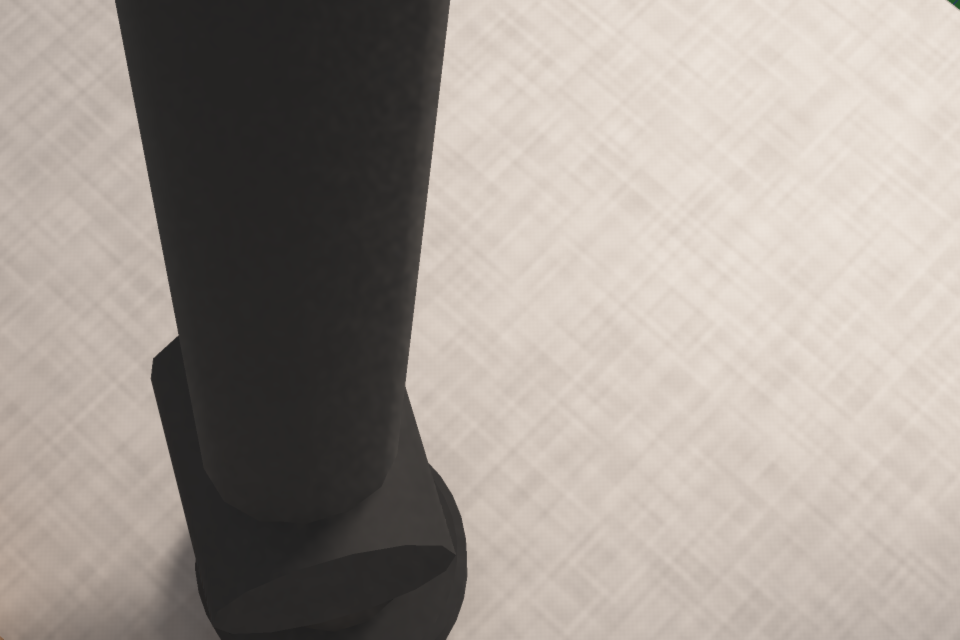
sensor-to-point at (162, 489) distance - 87.8 cm
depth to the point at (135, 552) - 86.8 cm
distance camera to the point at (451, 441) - 88.5 cm
